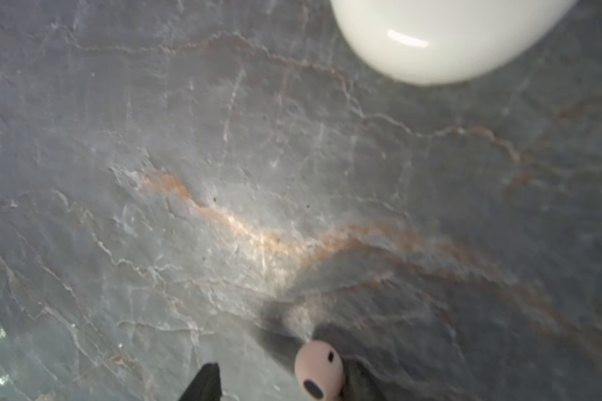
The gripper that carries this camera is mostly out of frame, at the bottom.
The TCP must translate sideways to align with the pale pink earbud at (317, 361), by 1.2 centimetres right.
